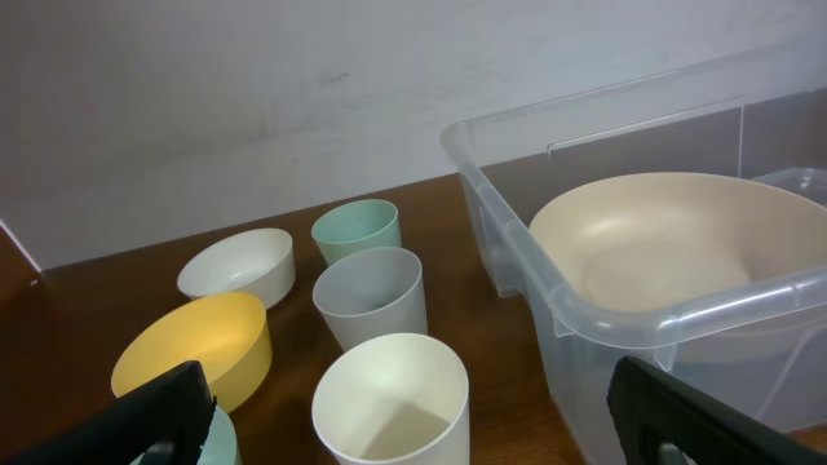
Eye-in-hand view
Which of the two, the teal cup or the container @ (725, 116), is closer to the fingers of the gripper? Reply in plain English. Comparing the teal cup with the container @ (725, 116), the fingertips are nearer to the teal cup.
